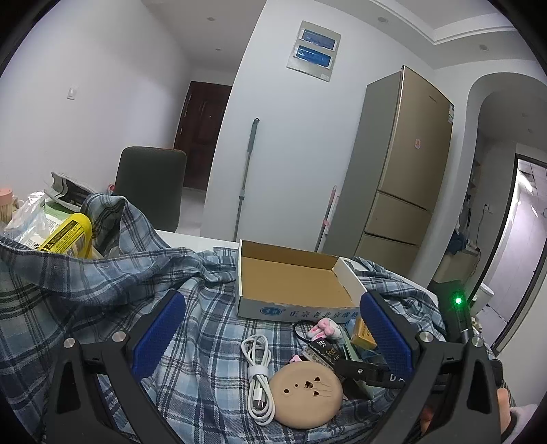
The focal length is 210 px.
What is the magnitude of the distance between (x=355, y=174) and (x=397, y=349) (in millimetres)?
1439

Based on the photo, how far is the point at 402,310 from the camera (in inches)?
15.37

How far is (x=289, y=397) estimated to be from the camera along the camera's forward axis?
0.163 m

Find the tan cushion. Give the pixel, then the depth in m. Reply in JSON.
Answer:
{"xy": [305, 392], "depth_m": 0.168}

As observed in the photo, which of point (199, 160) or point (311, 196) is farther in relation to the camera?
point (199, 160)

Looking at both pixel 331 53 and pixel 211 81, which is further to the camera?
pixel 211 81

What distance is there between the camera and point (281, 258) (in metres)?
0.468

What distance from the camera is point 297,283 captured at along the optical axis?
0.413 m

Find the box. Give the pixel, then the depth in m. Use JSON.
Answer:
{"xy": [293, 283], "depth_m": 0.410}

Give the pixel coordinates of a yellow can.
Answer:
(68, 235)

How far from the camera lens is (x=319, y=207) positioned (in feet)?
5.109

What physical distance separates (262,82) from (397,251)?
1.454 m

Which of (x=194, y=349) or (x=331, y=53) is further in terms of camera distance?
(x=331, y=53)

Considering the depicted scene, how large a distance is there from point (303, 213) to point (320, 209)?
138 millimetres

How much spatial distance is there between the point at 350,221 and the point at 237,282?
45.21 inches

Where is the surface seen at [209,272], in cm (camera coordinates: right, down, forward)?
(-11.3, 7.4, 35.7)

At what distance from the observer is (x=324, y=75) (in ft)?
3.926

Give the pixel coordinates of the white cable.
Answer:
(258,372)

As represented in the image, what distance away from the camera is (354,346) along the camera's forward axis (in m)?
0.273

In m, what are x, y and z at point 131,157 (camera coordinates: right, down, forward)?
(-0.651, -0.334, 0.760)

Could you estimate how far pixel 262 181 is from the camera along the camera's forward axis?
144.2cm
